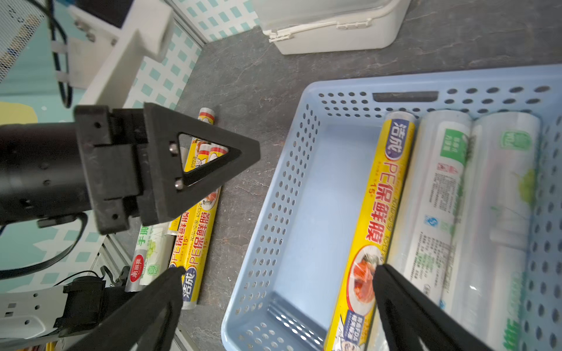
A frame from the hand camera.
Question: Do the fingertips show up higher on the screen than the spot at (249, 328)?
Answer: Yes.

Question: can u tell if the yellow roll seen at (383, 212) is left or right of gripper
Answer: Right.

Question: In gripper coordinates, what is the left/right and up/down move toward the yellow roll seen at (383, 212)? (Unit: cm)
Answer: Right by 12.3 cm, down by 5.5 cm.

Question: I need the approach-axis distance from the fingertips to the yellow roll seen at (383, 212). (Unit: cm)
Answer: Roughly 12.4 cm.

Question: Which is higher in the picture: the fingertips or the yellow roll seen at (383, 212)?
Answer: The yellow roll seen at (383, 212).

